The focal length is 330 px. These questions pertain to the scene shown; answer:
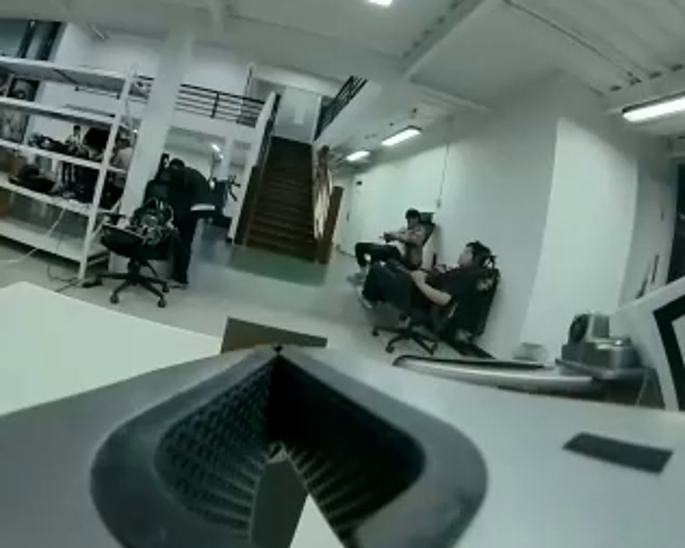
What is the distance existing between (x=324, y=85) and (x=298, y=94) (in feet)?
1.414

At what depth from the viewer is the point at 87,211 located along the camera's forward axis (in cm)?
213.4

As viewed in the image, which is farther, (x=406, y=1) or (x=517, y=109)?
(x=517, y=109)

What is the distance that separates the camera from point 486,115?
359.5 cm

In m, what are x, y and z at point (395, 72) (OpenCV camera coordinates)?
(0.641, -2.071, 3.051)

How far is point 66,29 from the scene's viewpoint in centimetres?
362.3

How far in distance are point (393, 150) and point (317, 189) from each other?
149.5 cm

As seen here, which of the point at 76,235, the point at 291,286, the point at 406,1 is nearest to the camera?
the point at 406,1

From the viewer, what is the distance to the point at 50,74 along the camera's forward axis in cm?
200.9

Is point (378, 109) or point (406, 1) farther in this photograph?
point (378, 109)

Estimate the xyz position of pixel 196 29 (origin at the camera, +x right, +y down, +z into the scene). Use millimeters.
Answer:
(-1412, -2442, 2453)

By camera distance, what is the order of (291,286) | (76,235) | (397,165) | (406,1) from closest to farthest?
(406,1)
(76,235)
(291,286)
(397,165)

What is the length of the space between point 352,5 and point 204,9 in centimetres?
159.4

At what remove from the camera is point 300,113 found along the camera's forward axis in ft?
14.925

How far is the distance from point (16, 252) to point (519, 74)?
17.024 feet

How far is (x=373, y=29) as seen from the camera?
2547 mm

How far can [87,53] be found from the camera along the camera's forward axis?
3935mm

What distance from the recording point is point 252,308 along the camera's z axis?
9.748 ft

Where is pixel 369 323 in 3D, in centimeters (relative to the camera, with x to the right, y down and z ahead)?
(27.7, 50.8, 345.5)

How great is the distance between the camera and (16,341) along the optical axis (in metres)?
0.319

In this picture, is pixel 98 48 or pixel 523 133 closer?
pixel 523 133

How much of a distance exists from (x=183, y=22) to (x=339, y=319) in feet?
11.390

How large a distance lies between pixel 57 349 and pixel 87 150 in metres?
2.817
